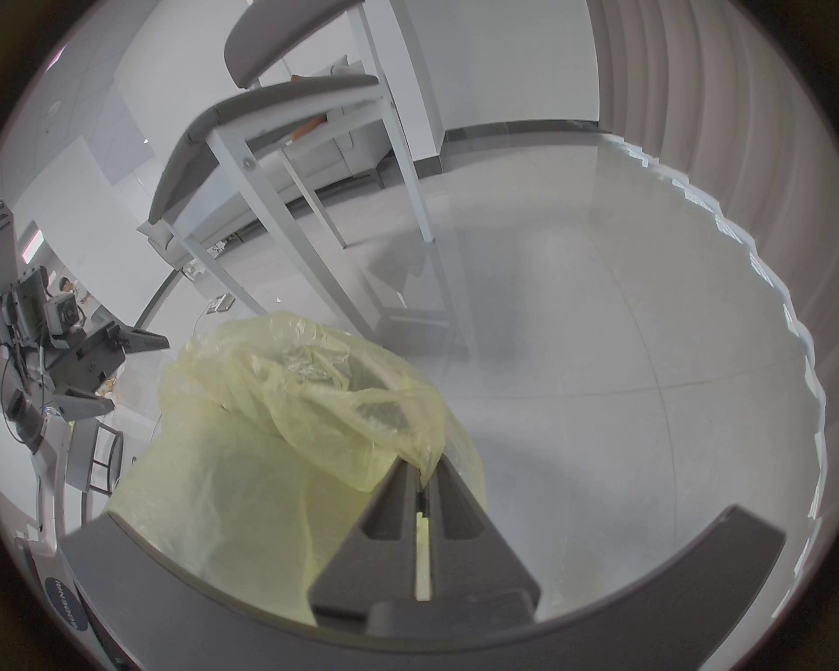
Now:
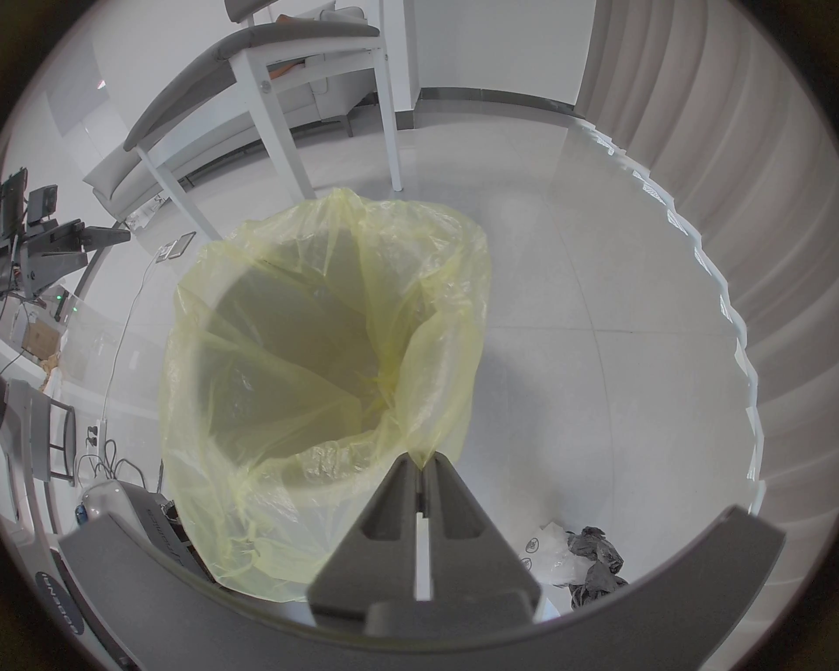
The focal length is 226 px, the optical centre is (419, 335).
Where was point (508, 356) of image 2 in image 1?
[558, 432]
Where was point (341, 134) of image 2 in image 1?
[373, 186]
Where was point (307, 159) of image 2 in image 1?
[342, 215]
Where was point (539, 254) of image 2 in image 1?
[589, 299]
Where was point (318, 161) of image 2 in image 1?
[352, 217]
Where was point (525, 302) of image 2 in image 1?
[577, 361]
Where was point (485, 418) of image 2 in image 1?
[526, 509]
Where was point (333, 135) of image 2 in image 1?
[366, 188]
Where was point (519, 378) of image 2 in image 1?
[570, 460]
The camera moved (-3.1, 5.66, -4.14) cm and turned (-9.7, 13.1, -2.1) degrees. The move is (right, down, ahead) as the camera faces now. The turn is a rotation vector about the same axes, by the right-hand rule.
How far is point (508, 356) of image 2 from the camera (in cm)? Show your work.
Same point in image 1: (558, 432)
Lens distortion: too large to triangulate
Depth ≈ 37.5 cm
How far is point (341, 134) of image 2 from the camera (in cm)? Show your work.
Same point in image 1: (373, 186)
Lens distortion: too large to triangulate
Depth ≈ 89.1 cm
